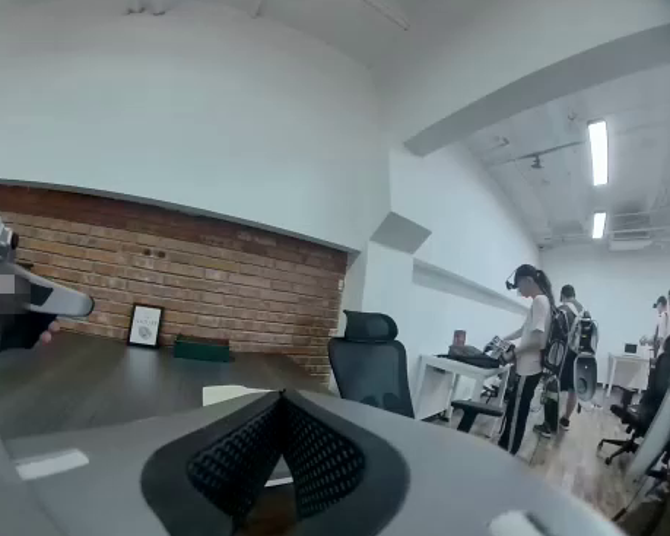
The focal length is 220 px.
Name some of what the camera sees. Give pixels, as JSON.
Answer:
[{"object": "notebook", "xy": [232, 392]}]

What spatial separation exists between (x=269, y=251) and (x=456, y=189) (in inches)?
77.59

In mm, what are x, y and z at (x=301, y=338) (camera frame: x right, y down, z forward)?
(-187, 410, 1225)

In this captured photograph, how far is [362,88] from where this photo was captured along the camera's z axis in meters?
1.51

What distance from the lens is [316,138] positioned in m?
1.21

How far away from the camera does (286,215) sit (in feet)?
3.50

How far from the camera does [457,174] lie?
216.9 cm

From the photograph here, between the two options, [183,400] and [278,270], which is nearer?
[183,400]

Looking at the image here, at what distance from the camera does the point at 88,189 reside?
21.36 inches

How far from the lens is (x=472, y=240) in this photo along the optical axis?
7.231 feet

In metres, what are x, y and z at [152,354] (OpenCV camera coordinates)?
(-0.741, 0.358, 0.662)

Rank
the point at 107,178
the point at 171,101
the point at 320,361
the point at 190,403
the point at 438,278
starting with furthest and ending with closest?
1. the point at 438,278
2. the point at 320,361
3. the point at 171,101
4. the point at 107,178
5. the point at 190,403

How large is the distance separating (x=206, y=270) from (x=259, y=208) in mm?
407

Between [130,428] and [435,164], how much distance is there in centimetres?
235.7

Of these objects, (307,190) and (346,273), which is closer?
(307,190)

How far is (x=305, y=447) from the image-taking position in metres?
0.08

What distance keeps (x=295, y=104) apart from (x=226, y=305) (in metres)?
1.24

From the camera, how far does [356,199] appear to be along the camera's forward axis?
1.33 m
